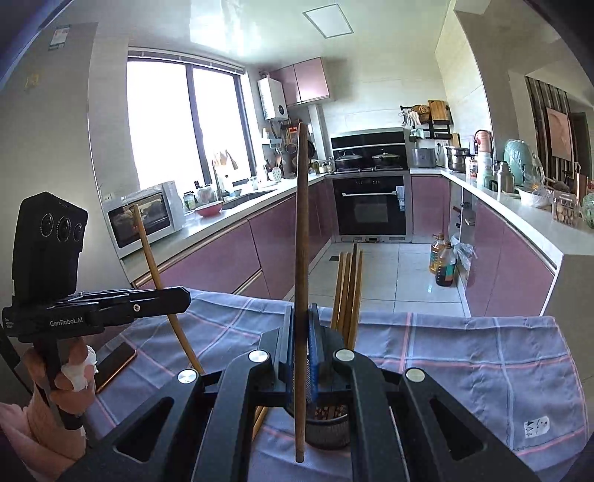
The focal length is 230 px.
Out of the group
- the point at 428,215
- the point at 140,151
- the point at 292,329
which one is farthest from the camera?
the point at 428,215

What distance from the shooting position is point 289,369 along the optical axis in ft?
0.256

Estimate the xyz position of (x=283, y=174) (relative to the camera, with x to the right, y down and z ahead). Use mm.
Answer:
(-169, -955, 2512)

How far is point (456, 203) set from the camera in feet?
4.799

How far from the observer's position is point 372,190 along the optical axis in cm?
217.3

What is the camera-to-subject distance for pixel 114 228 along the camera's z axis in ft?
2.337

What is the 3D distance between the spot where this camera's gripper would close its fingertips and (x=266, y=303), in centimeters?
35.6

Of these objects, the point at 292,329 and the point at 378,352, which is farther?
the point at 378,352

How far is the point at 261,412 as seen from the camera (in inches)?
9.89

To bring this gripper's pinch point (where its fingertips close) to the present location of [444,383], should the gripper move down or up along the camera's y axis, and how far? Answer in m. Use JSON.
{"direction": "down", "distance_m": 0.133}

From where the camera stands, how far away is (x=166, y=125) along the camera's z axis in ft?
4.263

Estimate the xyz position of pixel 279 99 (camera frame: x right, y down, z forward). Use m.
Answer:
(-0.219, -1.843, 2.198)

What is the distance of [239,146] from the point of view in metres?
2.140

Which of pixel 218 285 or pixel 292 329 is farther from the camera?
pixel 218 285

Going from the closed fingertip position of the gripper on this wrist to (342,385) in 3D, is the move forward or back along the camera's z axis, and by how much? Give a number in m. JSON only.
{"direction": "back", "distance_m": 0.058}

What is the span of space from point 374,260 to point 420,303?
0.757 metres

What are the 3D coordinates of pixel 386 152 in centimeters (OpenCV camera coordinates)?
(98.9, -117.1, 223.5)

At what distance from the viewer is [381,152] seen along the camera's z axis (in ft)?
7.365

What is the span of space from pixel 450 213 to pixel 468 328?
184.4 cm

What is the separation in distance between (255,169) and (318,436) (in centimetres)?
251.1

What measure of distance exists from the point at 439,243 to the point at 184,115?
2306 millimetres

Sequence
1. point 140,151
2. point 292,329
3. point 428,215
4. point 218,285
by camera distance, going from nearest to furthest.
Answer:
point 292,329
point 218,285
point 140,151
point 428,215

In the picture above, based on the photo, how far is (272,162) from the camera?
2358 millimetres

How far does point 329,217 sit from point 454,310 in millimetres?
1648

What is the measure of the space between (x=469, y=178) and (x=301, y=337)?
68.97 inches

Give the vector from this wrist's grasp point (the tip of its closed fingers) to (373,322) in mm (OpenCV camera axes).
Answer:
(127, 76, 233)
